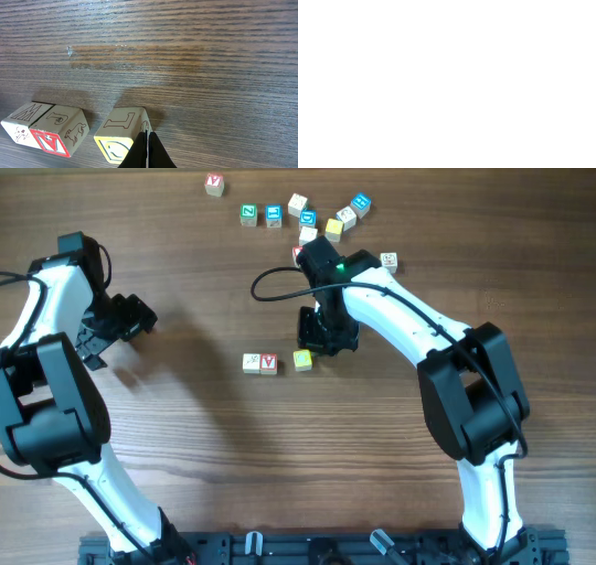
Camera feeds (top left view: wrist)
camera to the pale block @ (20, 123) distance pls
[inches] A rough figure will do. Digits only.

5

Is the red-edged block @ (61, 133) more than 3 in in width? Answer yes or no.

No.

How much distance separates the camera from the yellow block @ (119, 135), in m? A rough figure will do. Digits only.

0.09

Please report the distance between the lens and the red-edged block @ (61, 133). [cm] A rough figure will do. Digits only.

11

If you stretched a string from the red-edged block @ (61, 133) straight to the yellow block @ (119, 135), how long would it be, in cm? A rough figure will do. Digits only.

5

